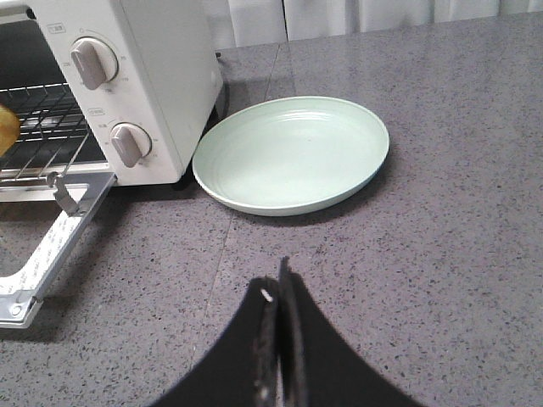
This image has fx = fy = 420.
Between pixel (x=433, y=342) and pixel (x=28, y=308), what's the distance? Answer in cm. Leave out the unit.
27.7
Which is further into the scene, pixel (x=433, y=342) or pixel (x=525, y=81)?
pixel (x=525, y=81)
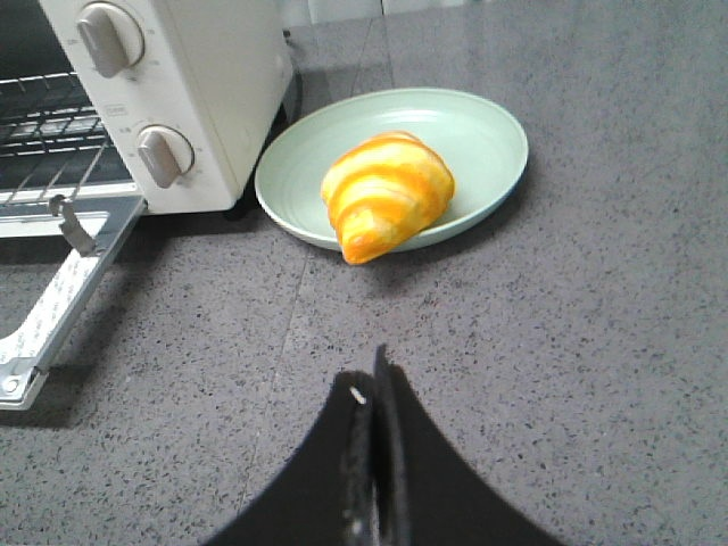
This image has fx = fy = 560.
Between pixel (x=652, y=93) and pixel (x=151, y=454), what's the distance? Answer in cm. Leave out the unit.
44.8
Which is further into the scene, pixel (x=697, y=142) or pixel (x=386, y=117)?
pixel (x=386, y=117)
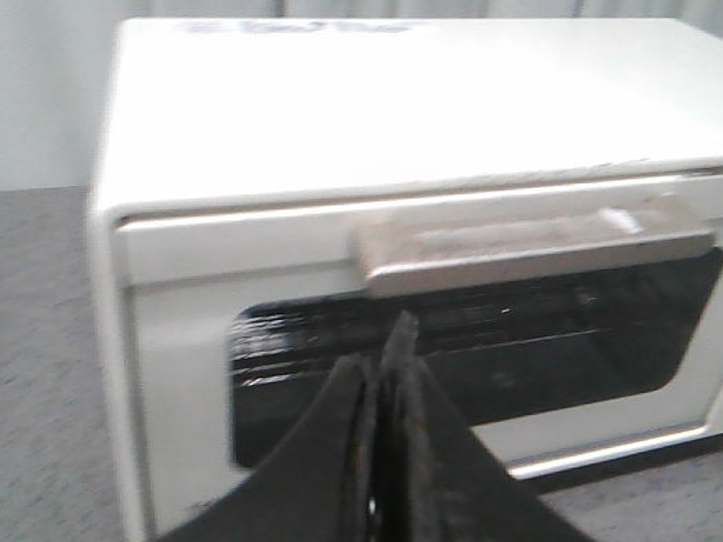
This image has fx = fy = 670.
Between pixel (x=181, y=97) and pixel (x=123, y=450), what's the distance? Answer in cm. Leave out the unit.
14.3
